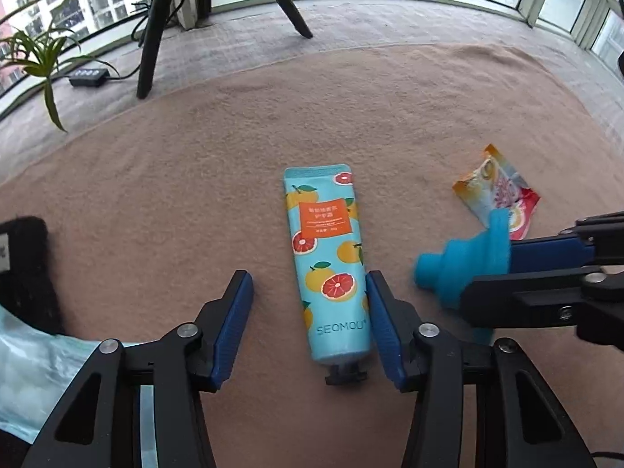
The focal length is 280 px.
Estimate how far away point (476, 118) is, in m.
0.20
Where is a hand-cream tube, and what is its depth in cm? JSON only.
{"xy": [329, 261], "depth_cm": 12.0}
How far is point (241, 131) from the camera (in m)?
0.17
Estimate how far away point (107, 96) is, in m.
0.20
